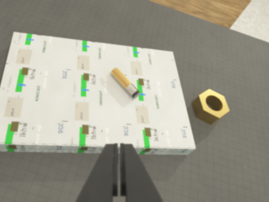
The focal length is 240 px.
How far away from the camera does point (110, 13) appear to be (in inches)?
15.38

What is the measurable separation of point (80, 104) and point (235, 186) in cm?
20.4

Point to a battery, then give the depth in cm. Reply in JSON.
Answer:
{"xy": [125, 82], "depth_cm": 28.3}

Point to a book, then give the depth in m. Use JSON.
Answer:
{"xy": [88, 99], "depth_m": 0.268}

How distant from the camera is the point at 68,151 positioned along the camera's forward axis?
247 mm

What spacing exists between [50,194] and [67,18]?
0.255 m

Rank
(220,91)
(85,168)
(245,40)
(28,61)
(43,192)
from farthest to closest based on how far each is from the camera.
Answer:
(245,40), (220,91), (28,61), (85,168), (43,192)

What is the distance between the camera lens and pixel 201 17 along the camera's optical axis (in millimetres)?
789

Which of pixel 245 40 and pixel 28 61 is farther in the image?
pixel 245 40

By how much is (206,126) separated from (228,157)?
4.5 cm

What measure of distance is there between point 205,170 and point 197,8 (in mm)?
620

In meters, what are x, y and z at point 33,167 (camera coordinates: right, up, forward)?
(-0.101, -0.067, 0.233)

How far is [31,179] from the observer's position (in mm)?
227

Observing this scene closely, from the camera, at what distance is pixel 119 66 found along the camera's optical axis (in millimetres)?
307

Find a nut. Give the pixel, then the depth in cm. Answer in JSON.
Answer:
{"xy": [213, 103], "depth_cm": 33.6}

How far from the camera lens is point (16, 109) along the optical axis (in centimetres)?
23.7

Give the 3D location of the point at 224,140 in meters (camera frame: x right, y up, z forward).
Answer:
(0.117, -0.051, 0.318)

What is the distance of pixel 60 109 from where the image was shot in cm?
25.2

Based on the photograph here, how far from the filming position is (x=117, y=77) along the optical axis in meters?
0.287

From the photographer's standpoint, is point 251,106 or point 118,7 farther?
point 118,7
